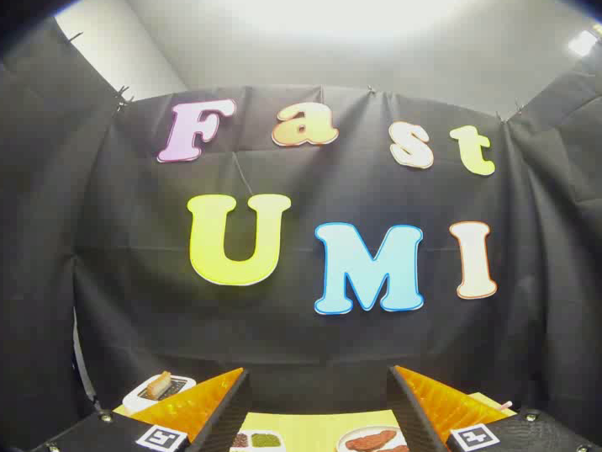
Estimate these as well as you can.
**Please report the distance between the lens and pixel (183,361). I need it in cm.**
About 67.1 cm.

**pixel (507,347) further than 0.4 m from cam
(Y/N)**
Y

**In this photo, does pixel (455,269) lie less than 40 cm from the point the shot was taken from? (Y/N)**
N

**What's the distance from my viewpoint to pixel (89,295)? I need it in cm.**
Pixel (89,295) sits about 71.0 cm away.

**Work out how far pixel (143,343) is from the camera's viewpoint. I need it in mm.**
Around 680 mm.

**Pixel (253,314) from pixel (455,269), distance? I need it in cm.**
It comes to 64.9 cm.

